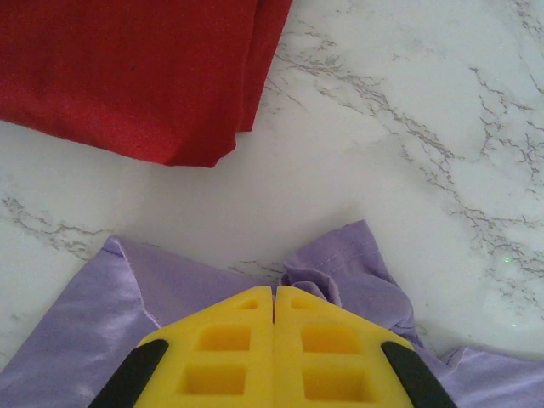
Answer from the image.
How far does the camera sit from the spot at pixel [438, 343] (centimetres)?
21.3
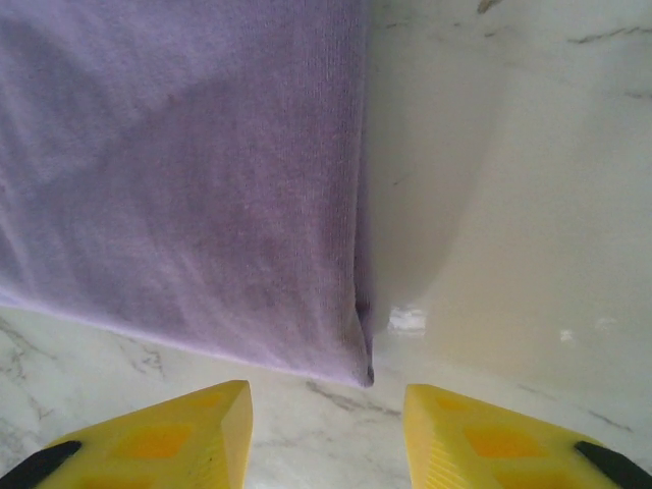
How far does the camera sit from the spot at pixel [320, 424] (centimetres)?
12.8
